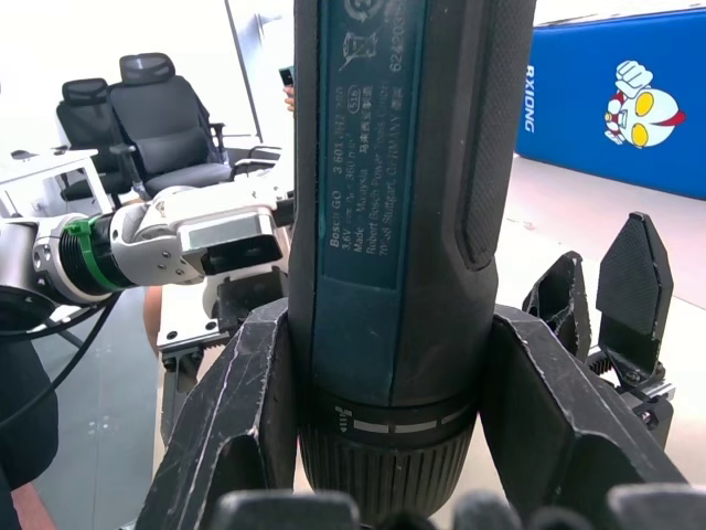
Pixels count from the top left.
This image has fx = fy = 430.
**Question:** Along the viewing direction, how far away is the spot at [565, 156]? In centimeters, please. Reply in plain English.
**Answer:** Relative to the camera, the spot at [565, 156] sits at a depth of 57.9 centimeters.

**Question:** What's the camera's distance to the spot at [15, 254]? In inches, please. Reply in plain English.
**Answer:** The estimated depth of the spot at [15, 254] from the camera is 11.0 inches.

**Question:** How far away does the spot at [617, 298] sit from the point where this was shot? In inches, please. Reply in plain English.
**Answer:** Looking through the camera, the spot at [617, 298] is about 6.8 inches away.

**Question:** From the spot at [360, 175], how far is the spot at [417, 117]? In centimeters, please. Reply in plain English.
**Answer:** The segment joining the spot at [360, 175] and the spot at [417, 117] has a length of 1.1 centimeters.

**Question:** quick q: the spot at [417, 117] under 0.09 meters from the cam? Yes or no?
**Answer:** Yes.

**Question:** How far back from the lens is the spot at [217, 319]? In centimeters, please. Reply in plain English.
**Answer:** From where the picture was taken, the spot at [217, 319] is about 20.5 centimeters away.

